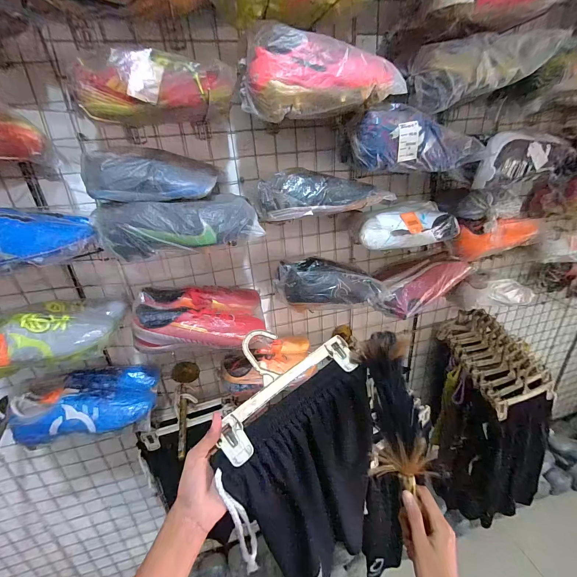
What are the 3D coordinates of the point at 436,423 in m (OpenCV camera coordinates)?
(0.600, 0.545, 1.129)

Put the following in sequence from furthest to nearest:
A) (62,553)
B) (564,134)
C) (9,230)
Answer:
(62,553), (564,134), (9,230)

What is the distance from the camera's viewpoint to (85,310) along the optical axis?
586mm

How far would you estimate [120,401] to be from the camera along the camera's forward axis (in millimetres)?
613

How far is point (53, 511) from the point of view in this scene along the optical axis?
34.53 inches

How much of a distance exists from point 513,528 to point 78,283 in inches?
81.36

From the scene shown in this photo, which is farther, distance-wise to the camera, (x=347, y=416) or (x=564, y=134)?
(x=564, y=134)

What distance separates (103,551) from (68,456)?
47.4cm

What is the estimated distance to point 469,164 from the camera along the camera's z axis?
0.625m

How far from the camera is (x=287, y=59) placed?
0.453 m

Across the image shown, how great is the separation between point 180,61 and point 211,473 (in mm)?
590

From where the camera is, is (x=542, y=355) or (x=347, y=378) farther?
(x=542, y=355)

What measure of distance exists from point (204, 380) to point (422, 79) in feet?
2.923

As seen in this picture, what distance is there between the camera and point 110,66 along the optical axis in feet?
1.288

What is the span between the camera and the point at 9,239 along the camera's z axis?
432mm

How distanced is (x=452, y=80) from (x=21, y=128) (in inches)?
29.75

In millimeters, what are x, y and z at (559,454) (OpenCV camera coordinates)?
(1312, 805, 1355)

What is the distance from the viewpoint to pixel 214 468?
359 mm

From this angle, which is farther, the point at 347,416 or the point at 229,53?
the point at 229,53

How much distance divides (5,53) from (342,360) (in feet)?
2.490

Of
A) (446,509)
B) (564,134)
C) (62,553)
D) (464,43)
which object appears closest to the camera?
(464,43)

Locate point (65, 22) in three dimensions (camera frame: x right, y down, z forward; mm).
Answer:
(-388, -461, 485)

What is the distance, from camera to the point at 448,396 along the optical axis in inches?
37.33
